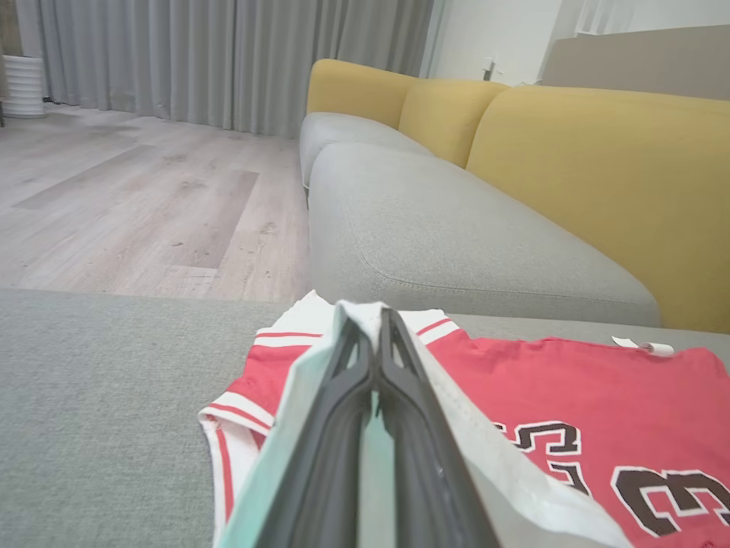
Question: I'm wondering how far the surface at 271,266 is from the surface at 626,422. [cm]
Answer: 105.8 cm.

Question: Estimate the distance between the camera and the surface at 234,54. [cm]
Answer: 306.9 cm.

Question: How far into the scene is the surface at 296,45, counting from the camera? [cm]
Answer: 310.8 cm.

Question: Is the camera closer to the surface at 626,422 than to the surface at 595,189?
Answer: Yes.

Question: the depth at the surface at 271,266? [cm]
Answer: 117.6 cm.

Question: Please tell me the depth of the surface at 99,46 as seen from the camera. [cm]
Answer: 291.5 cm.

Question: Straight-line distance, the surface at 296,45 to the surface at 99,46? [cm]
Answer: 152.3 cm.

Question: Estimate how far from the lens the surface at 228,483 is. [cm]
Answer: 16.4 cm.

